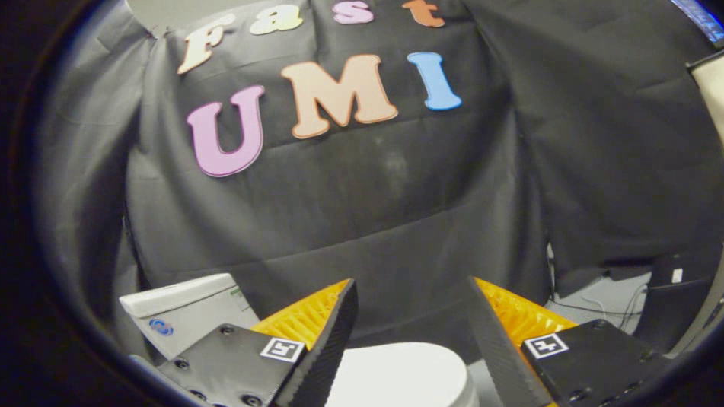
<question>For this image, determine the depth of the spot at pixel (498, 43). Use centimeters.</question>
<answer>76.6 cm.</answer>
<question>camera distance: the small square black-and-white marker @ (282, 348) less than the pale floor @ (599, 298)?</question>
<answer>Yep.</answer>
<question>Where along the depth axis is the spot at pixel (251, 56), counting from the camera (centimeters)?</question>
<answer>66.0 cm.</answer>
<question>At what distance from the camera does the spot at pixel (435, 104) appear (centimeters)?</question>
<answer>74.2 cm.</answer>
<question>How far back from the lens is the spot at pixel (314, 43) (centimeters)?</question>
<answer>69.0 cm.</answer>
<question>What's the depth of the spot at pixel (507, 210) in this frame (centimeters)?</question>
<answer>75.1 cm.</answer>
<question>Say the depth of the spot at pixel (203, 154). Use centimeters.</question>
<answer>66.0 cm.</answer>
